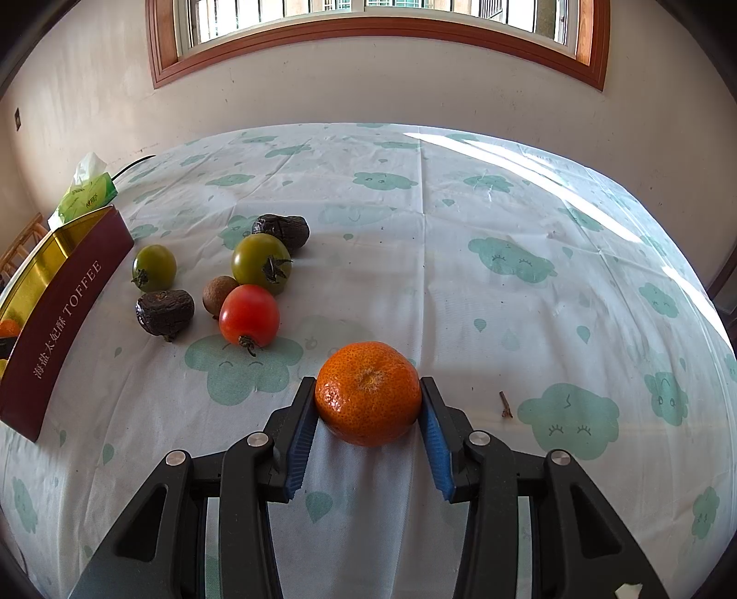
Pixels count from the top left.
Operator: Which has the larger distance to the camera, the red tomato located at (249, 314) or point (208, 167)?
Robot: Between point (208, 167) and the red tomato located at (249, 314), the one that lies farther from the camera is point (208, 167).
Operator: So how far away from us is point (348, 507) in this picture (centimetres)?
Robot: The estimated depth of point (348, 507) from the camera is 9.4 centimetres.
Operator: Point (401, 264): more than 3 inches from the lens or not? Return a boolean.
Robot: true
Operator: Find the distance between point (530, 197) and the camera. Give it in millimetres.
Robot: Measured from the camera, point (530, 197) is 259 millimetres away.
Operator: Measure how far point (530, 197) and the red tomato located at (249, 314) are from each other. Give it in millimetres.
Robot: The distance from point (530, 197) to the red tomato located at (249, 314) is 302 millimetres.
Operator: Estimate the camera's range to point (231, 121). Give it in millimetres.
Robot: Looking through the camera, point (231, 121) is about 720 millimetres away.
